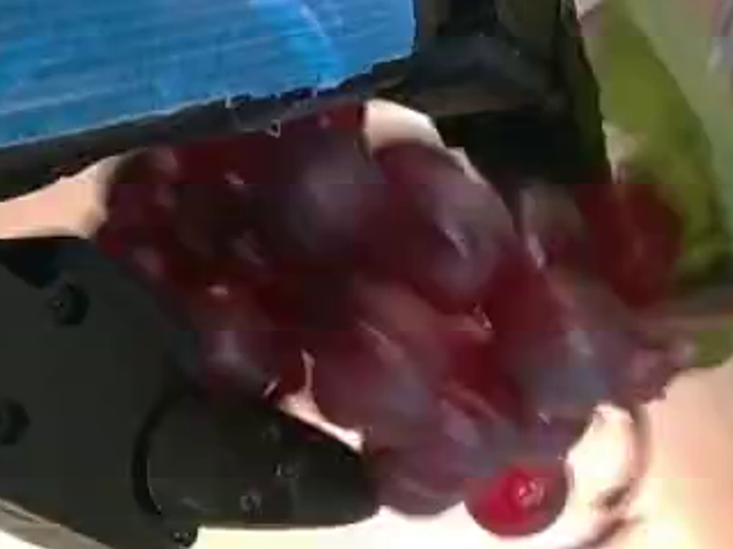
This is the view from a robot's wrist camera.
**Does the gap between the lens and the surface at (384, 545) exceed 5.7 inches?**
yes

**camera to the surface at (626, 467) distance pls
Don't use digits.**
nine inches

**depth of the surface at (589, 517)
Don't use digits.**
nine inches

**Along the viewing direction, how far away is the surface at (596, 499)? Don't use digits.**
nine inches

